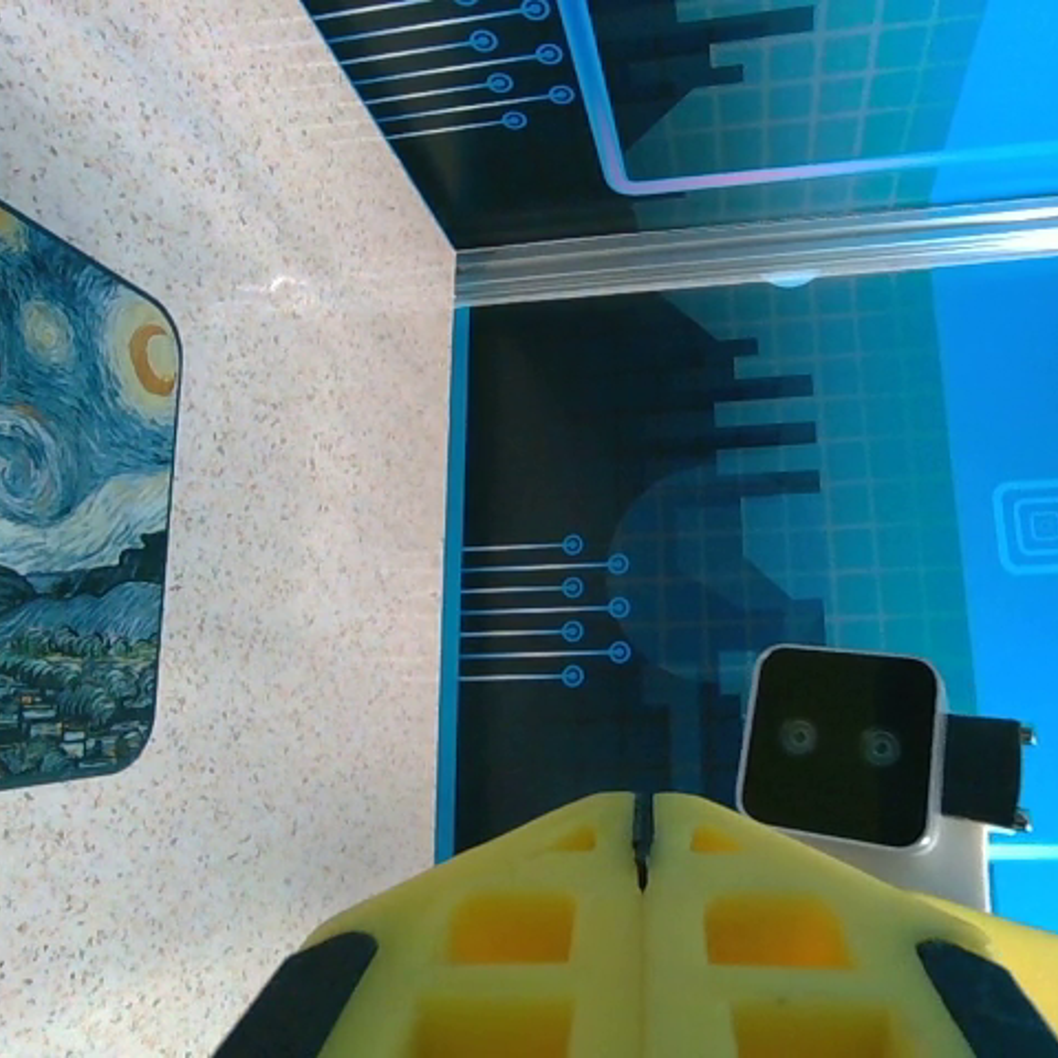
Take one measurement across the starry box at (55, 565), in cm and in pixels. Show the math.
Real span: about 12.8 cm
Opposite edges: (55, 236), (55, 781)
Apparent span = 781 - 236 = 545 px
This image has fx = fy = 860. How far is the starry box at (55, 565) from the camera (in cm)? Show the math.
Depth = focal length * real span / apparent span = 860 * 12.8 / 545 = 20.2 cm
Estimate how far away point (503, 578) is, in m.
0.737
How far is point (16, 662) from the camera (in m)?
0.187
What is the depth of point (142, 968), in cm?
32.2
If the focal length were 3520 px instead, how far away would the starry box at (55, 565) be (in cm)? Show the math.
Depth = focal length * real span / apparent span = 3520 * 12.8 / 545 = 82.7 cm
